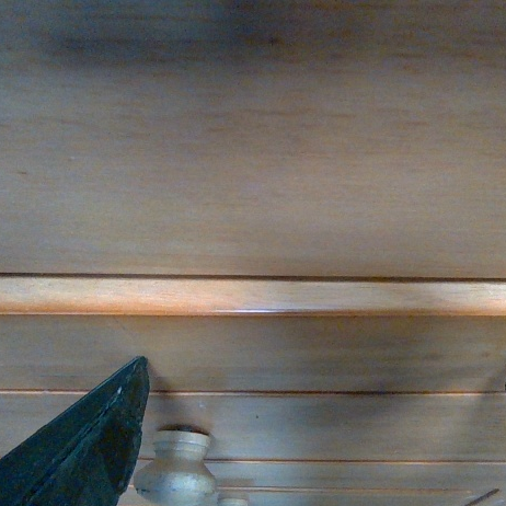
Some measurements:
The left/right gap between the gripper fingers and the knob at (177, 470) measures 38 millimeters left.
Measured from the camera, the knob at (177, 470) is 121 millimeters away.
